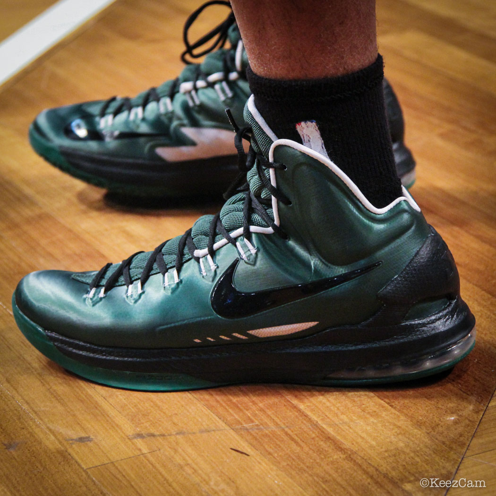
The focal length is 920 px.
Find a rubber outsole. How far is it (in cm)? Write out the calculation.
Pixel: (296, 377)
Edges: (22, 331), (456, 363)
Apparent size = sqrt((456 - 22)**2 + (363 - 331)**2) = 435 px
Actual size ~ 32.1 cm
Distance = focal length * actual size / apparent size = 920 * 32.1 / 435 = 67.9 cm
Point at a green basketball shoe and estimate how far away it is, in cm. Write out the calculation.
Pixel: (262, 288)
Edges: (16, 319), (453, 267)
Apparent size = sqrt((453 - 16)**2 + (319 - 267)**2) = 440 px
Actual size ~ 31.3 cm
Distance = focal length * actual size / apparent size = 920 * 31.3 / 440 = 65.4 cm
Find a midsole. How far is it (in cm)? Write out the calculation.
Pixel: (285, 350)
Edges: (62, 353), (473, 326)
Apparent size = sqrt((473 - 62)**2 + (353 - 326)**2) = 412 px
Actual size ~ 29.6 cm
Distance = focal length * actual size / apparent size = 920 * 29.6 / 412 = 66.1 cm
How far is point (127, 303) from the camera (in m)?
0.685
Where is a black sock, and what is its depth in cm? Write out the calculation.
Pixel: (338, 123)
Edges: (249, 68), (400, 189)
Apparent size = sqrt((400 - 249)**2 + (189 - 68)**2) = 193 px
Actual size ~ 12.9 cm
Distance = focal length * actual size / apparent size = 920 * 12.9 / 193 = 61.5 cm
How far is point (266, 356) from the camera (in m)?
0.669
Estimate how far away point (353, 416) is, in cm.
65.4
